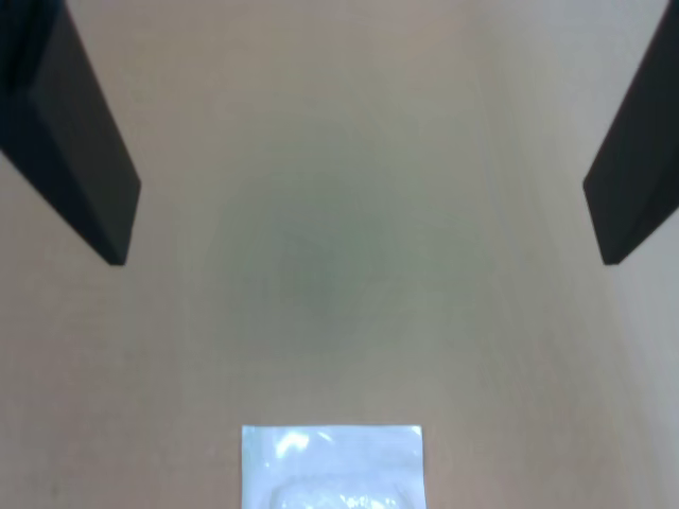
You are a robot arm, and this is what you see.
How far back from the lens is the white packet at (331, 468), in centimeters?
25.3
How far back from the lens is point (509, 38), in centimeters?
38.8
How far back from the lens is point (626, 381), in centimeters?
28.6
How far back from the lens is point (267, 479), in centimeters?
24.8
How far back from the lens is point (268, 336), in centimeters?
27.8
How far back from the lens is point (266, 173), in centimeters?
32.1
